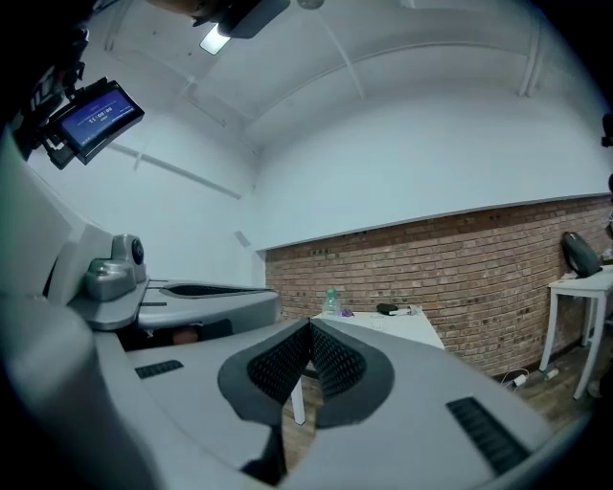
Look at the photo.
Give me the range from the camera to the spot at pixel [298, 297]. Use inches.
The camera is 57.4 in from the spot at pixel [298, 297].
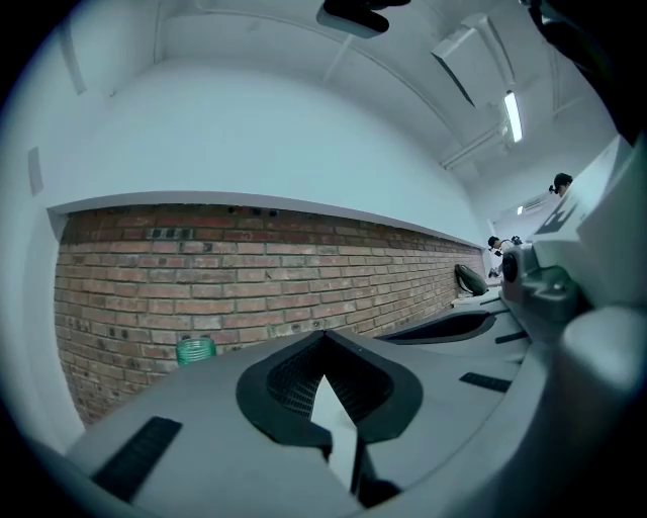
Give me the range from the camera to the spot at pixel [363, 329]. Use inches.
The camera is 29.4 in from the spot at pixel [363, 329].
